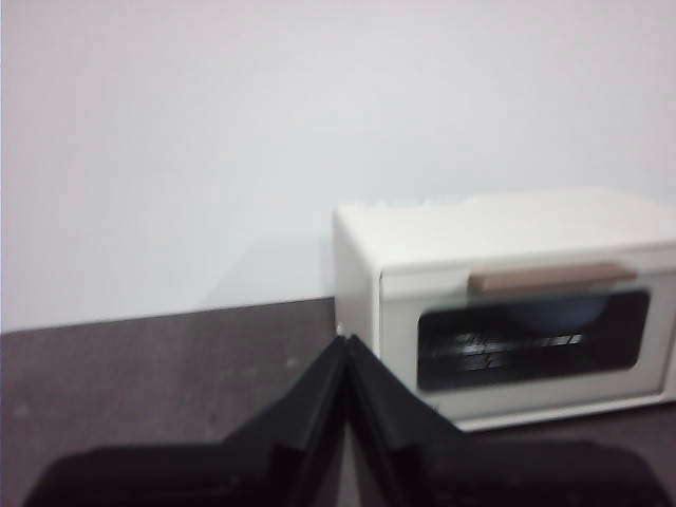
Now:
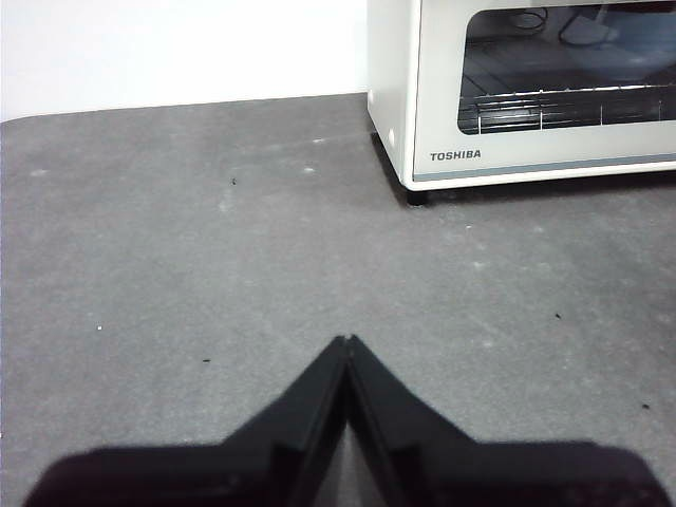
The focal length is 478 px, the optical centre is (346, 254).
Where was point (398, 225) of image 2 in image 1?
hidden
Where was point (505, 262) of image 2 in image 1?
out of view
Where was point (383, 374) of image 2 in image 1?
on the gripper
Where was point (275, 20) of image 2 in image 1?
[252, 244]
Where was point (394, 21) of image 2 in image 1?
[357, 298]
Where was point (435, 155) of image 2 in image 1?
hidden
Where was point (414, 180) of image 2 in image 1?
hidden
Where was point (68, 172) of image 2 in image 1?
[52, 410]
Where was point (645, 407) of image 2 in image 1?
out of view
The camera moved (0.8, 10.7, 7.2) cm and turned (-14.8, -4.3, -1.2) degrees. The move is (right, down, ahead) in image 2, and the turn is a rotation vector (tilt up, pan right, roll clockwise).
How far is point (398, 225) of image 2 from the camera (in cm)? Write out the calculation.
Same point in image 1: hidden, so can't triangulate
Estimated depth ≈ 39.8 cm
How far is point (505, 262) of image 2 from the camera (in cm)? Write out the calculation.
Same point in image 1: out of view, so can't triangulate
Estimated depth ≈ 35.1 cm
